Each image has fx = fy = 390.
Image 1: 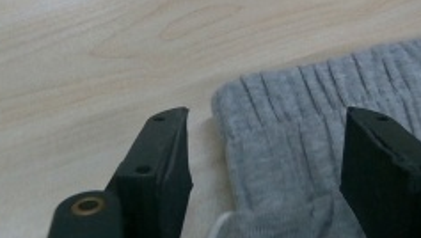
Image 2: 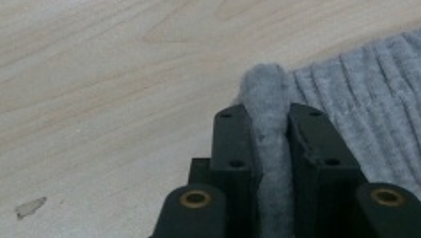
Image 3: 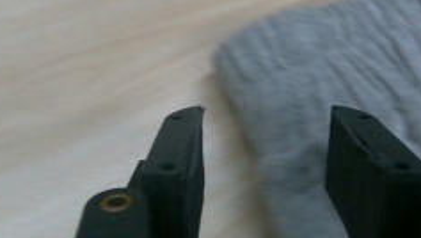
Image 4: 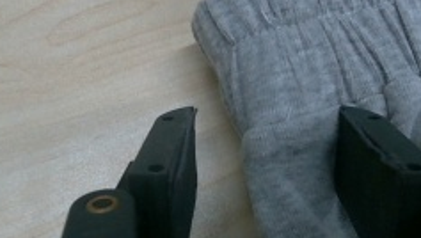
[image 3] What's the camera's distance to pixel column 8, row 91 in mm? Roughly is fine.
135

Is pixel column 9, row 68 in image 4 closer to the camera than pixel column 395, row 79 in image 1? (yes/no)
yes

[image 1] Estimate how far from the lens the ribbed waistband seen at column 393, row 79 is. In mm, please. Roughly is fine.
145

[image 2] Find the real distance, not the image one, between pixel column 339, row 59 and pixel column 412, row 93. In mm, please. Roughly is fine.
23

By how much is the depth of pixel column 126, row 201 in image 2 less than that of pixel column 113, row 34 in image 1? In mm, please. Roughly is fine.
37

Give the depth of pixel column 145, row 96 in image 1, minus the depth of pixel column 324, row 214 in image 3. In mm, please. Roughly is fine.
28

